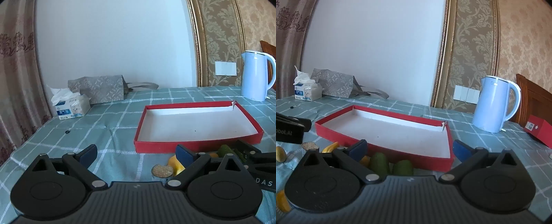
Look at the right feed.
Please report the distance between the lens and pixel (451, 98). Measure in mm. 756
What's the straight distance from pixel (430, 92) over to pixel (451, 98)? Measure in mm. 144
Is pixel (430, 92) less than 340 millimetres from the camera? Nope
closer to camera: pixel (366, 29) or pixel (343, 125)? pixel (343, 125)
